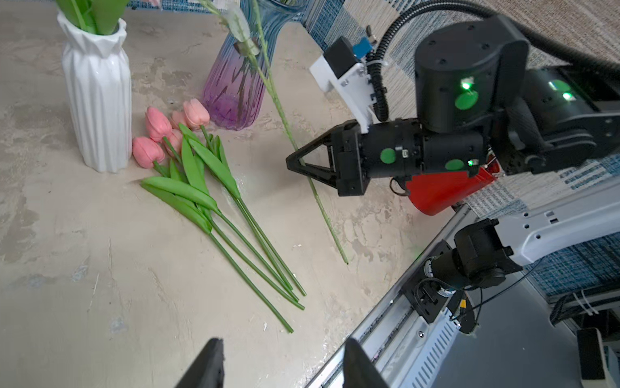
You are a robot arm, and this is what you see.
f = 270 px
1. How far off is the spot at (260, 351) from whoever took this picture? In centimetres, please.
32.8
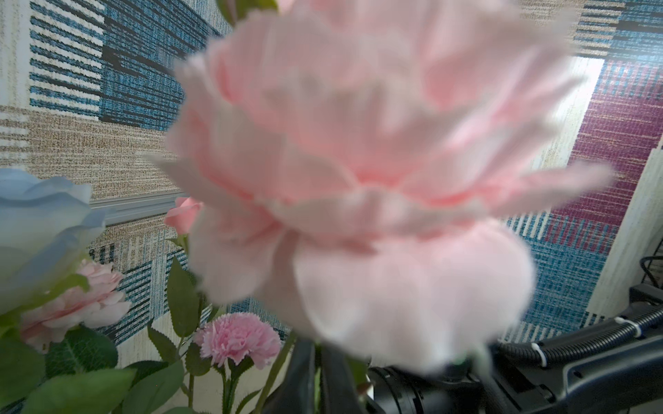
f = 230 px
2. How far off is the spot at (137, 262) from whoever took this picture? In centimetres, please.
47.7
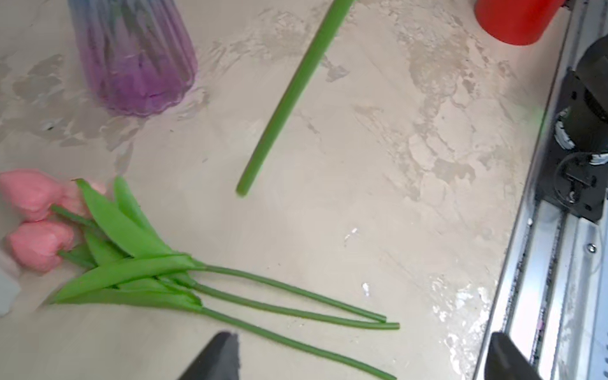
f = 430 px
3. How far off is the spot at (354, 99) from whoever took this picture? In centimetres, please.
49.6
